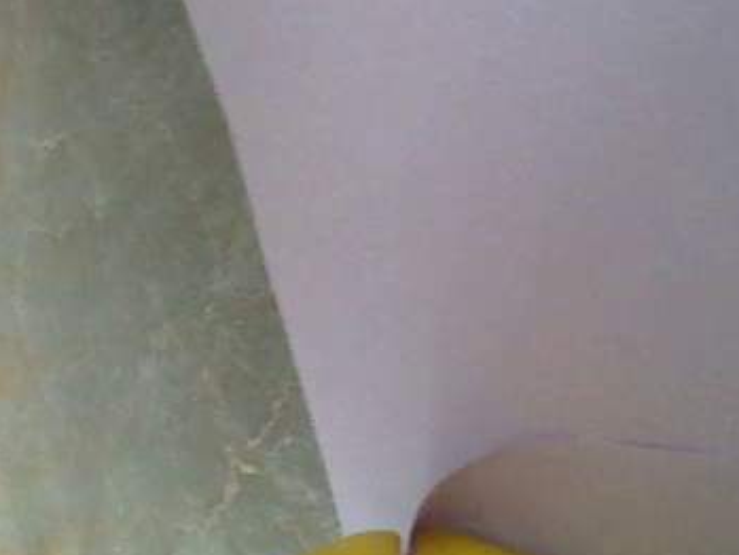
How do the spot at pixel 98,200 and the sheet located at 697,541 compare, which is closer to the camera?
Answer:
the sheet located at 697,541
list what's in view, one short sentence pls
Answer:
A pale paper-like sheet, a mottled green-grey surface and two yellow gripper tips.
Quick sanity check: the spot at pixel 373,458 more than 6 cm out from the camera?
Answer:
yes
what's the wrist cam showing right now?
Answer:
A close-up of a pale, pinkish-grey sheet that looks like paper, curling up near two yellow gripper tips, with a mottled green-grey surface on the left.
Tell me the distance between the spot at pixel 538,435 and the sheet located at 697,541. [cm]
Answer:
1.8 cm
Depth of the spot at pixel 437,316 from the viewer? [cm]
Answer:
8.6 cm
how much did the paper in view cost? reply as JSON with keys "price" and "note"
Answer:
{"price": null, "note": "can't tell the price from a photo"}
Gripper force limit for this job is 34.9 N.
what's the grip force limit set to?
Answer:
34.9 N
